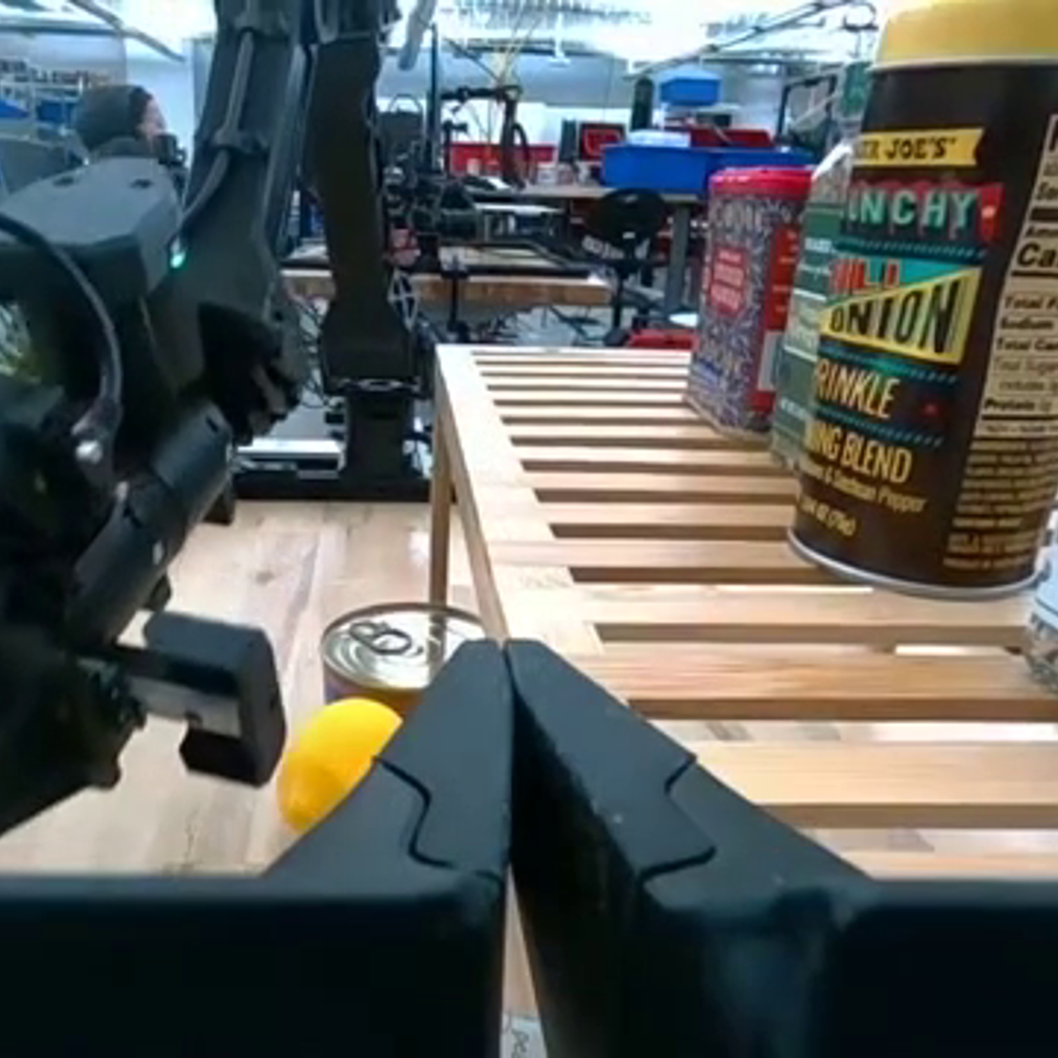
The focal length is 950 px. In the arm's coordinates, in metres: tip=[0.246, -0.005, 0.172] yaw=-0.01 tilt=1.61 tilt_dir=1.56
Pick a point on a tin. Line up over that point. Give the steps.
Tin: at (389, 645)
Spot straight below the gripper: (495, 833)
Gap right in the image ≈ -0.019 m
Gap up in the image ≈ 0.303 m
Image right, in the arm's axes = (cos(yaw), sin(yaw)) = (cos(-0.01), sin(-0.01)) = (1.000, -0.010)
Image up, in the arm's axes = (-sin(yaw), cos(yaw)) = (0.010, 1.000)
Move = gap right × image right + gap up × image up = -0.019 × (1.000, -0.010) + 0.303 × (0.010, 1.000) = (-0.016, 0.303) m
Target = tip + move = (0.246, -0.005) + (-0.016, 0.303) = (0.230, 0.298) m
Distance to move = √((-0.016)² + 0.303²) = 0.303 m
Lined up already (within 0.02 m)? 0.303 ≥ 0.02, so no
